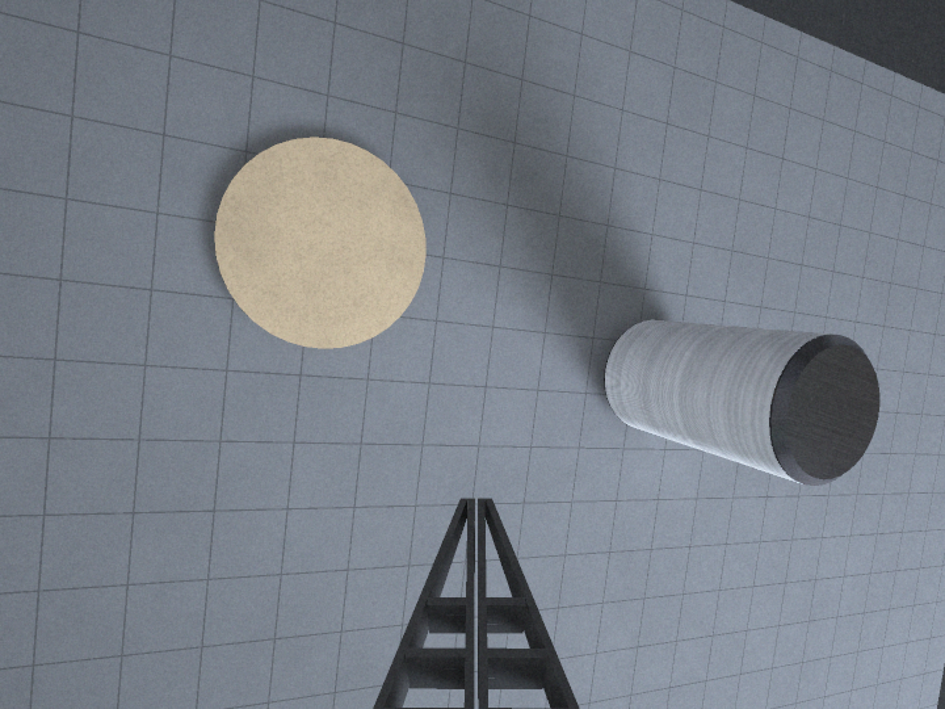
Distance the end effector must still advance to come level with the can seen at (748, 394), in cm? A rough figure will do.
10
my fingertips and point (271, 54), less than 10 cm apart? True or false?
false
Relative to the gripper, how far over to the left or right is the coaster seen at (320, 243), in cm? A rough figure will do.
7 to the left
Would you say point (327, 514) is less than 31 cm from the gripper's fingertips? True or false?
true
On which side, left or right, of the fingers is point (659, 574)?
right
